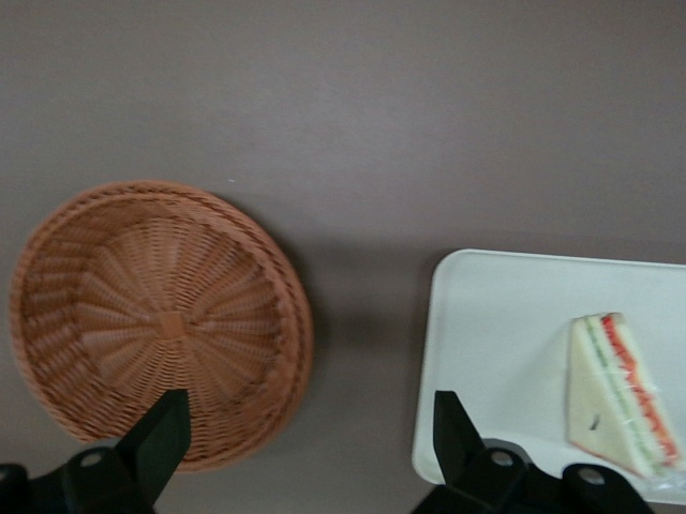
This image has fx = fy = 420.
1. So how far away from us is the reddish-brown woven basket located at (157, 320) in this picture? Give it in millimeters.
~434 millimetres
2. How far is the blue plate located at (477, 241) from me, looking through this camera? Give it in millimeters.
No blue plate in this image
